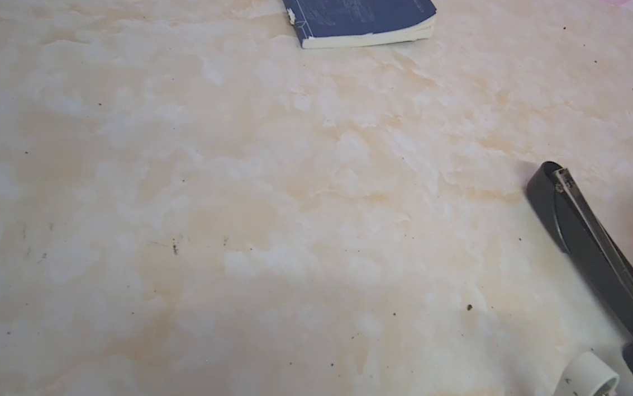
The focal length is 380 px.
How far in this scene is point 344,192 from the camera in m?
0.263

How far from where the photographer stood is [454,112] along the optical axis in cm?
32.0

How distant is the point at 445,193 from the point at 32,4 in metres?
0.313

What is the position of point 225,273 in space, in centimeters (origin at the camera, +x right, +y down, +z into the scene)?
(-5.0, 4.1, 22.3)

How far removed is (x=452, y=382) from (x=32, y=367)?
210 millimetres

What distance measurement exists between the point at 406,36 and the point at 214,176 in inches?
8.46

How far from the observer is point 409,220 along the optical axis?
0.258 m

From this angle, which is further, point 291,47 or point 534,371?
point 291,47

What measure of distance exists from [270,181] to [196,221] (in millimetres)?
51

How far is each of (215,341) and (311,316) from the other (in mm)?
51

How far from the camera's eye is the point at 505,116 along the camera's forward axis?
0.330 metres

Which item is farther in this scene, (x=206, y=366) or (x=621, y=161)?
(x=621, y=161)

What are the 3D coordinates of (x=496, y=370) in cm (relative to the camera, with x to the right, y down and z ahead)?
(11.2, 10.0, 21.2)

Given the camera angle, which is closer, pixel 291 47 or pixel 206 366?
pixel 206 366

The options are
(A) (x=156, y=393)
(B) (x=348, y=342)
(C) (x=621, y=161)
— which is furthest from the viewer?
(C) (x=621, y=161)

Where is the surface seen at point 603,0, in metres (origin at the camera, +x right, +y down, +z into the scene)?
(0.434, -0.280, 0.521)

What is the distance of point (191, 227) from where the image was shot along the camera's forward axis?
23.5 centimetres

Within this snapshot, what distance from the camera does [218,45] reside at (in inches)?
12.33

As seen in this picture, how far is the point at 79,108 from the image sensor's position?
265mm

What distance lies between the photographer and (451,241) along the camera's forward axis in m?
0.254

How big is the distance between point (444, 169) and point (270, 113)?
137 mm

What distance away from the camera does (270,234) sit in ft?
0.783

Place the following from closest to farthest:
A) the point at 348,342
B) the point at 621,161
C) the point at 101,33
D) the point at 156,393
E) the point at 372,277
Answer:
the point at 156,393 < the point at 348,342 < the point at 372,277 < the point at 101,33 < the point at 621,161
